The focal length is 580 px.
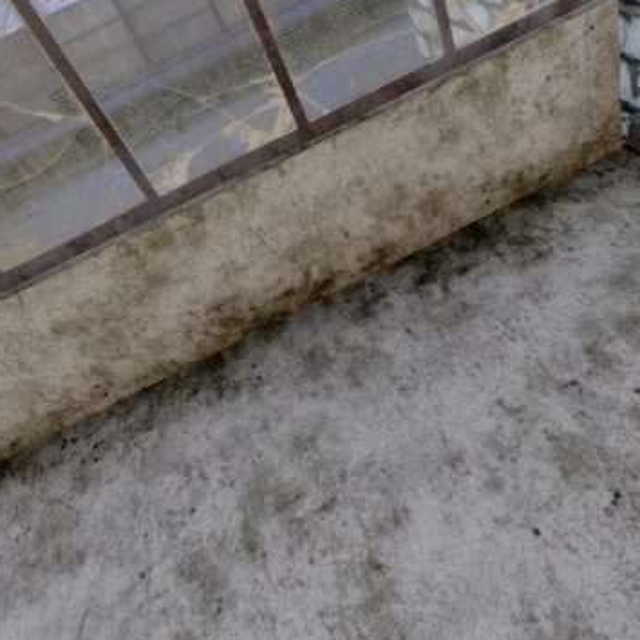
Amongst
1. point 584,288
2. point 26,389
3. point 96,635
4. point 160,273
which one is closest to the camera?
point 96,635

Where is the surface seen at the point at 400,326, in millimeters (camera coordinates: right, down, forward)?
(377, 16, 2694)

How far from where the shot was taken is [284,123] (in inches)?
610

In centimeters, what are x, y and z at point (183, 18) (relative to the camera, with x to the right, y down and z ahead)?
(-478, -1063, 1963)

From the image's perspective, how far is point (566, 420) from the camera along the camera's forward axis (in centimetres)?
211

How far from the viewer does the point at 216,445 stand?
2.63 meters

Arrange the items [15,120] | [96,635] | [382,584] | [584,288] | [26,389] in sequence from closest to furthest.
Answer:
1. [382,584]
2. [96,635]
3. [584,288]
4. [26,389]
5. [15,120]

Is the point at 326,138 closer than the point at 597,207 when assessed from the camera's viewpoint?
Yes

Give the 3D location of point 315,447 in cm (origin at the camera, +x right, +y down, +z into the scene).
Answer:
(-2, 51, 243)

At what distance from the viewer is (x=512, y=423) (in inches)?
85.6

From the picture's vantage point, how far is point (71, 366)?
2.84m

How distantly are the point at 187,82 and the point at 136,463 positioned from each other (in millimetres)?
17938

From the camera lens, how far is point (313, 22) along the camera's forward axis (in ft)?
63.7

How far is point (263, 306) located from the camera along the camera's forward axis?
2.94 metres

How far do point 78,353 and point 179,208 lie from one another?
2.90 feet

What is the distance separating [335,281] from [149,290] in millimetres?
915

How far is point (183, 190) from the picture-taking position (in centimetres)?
247

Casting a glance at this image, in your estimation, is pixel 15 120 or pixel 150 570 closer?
pixel 150 570

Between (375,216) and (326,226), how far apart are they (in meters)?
0.25

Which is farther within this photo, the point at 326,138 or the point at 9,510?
the point at 9,510

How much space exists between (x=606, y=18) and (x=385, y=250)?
4.78 ft

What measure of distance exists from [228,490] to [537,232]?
73.0 inches

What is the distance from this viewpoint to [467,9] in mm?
3805
